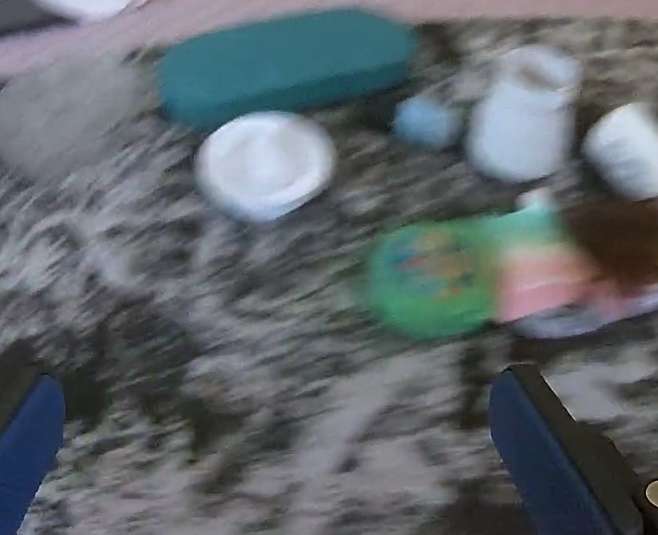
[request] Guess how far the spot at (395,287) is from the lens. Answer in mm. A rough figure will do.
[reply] roughly 242 mm
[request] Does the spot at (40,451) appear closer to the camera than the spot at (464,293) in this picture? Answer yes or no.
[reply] yes
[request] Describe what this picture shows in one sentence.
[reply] A blurry view between two blue gripper fingers shows a mottled black, grey and white surface holding a teal case, a round white object, some white containers and a few colourful items.
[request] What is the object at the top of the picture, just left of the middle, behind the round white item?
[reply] It is a long teal case with rounded ends.
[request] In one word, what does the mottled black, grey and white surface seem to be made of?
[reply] Stone
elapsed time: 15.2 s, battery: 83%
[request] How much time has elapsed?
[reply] 15.2 s
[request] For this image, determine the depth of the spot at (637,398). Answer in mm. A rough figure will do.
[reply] roughly 240 mm
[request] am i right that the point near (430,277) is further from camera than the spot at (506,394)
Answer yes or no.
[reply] yes
